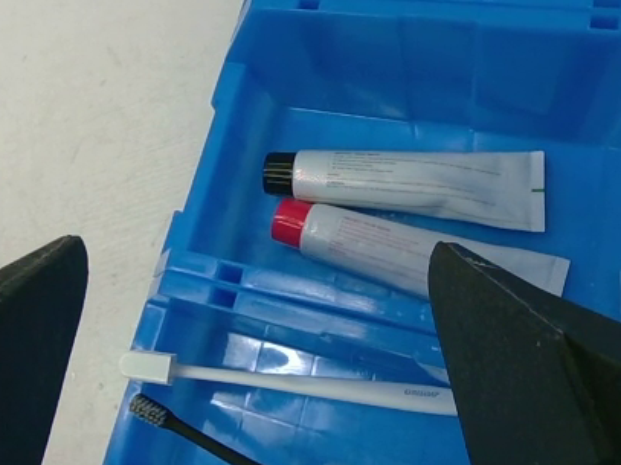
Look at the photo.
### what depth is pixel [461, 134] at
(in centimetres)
approximately 37.5 centimeters

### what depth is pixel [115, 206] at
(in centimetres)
approximately 41.5 centimeters

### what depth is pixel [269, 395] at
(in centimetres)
approximately 35.3 centimeters

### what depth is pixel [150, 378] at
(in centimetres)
approximately 30.0 centimeters

